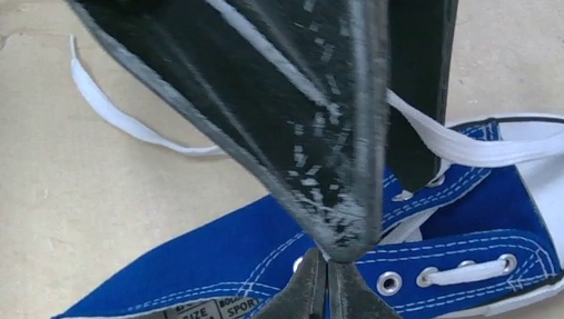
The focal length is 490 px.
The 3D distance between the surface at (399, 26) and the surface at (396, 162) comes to 0.04 m.
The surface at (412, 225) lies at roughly 0.19 m from the camera.
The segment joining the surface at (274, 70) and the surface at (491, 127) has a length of 0.15 m.
